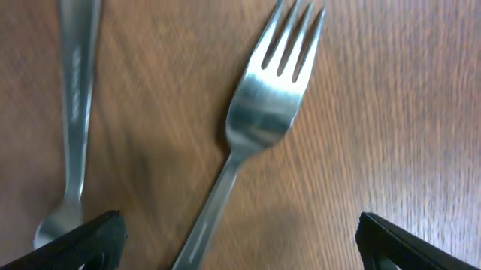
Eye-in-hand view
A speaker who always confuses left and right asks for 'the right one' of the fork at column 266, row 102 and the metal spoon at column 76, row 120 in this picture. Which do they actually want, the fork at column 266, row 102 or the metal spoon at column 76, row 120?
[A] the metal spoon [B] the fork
A
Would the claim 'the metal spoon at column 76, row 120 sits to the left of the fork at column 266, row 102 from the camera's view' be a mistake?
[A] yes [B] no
B
